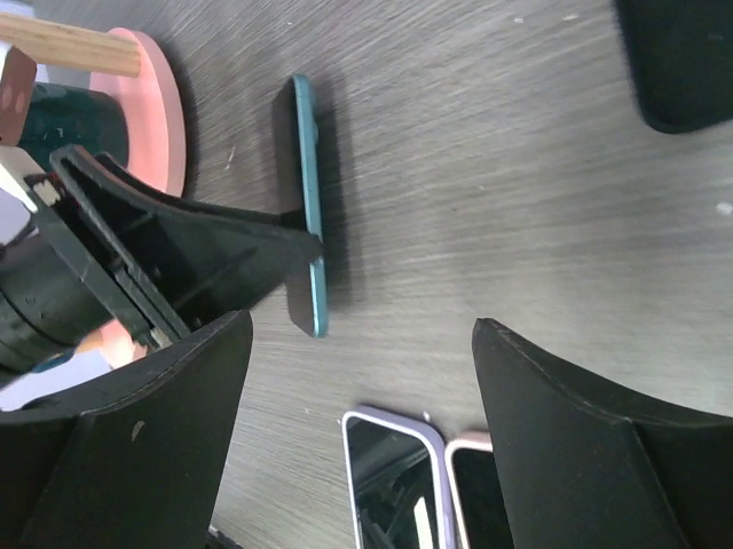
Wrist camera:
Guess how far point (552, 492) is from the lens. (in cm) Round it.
9 centimetres
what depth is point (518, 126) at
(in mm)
193 millimetres
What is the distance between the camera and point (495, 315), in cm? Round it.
22 centimetres
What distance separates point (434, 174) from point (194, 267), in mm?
125 millimetres
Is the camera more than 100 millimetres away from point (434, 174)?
Yes
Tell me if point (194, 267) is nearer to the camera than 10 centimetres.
No
